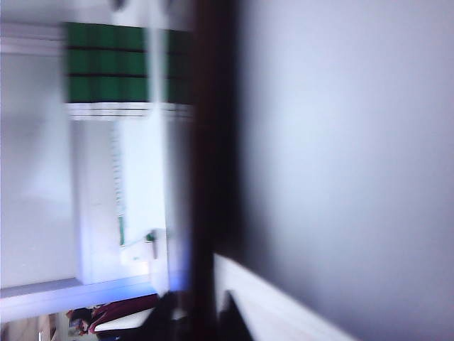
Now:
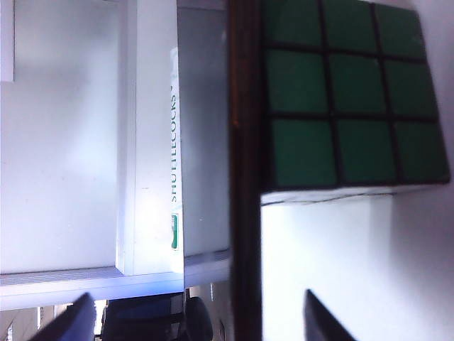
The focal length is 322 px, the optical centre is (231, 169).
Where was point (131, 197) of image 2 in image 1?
[85, 213]
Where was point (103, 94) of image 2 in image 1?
[55, 131]
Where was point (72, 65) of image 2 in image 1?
[28, 110]
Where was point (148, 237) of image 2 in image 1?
[104, 247]
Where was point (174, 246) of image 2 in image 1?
[123, 246]
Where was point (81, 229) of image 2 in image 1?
[43, 247]
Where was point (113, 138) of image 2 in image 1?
[67, 166]
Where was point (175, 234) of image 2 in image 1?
[122, 232]
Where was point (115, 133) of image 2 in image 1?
[68, 161]
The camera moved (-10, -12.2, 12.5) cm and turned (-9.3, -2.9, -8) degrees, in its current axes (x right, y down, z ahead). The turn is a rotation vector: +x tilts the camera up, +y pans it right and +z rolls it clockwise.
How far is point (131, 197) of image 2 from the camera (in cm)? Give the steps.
In image 1: (85, 213)
Lens distortion: small
Corrected for the turn = (85, 213) rotated by (9.3, 2.9, 8) degrees = (104, 141)
Shift in y = 141 - 197 = -56 px
Pixels from centre = 141 - 169 = -28 px
Depth = (focal length · move down - pixels from centre · move ahead) / shift = (322 · (-12.2) - (-28) · 12.5) / (-56) = (-3928.4 - (-350)) / (-56) = -3578.4 / (-56) = 63.9 cm
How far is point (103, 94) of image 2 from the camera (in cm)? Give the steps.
In image 1: (55, 131)
Lens distortion: small
Corrected for the turn = (55, 131) rotated by (9.3, 2.9, 8) degrees = (80, 55)
Shift in y = 55 - 94 = -39 px
Pixels from centre = 55 - 169 = -114 px
Depth = (focal length · move down - pixels from centre · move ahead) / shift = (322 · (-12.2) - (-114) · 12.5) / (-39) = (-3928.4 - (-1425)) / (-39) = -2503.4 / (-39) = 64.2 cm
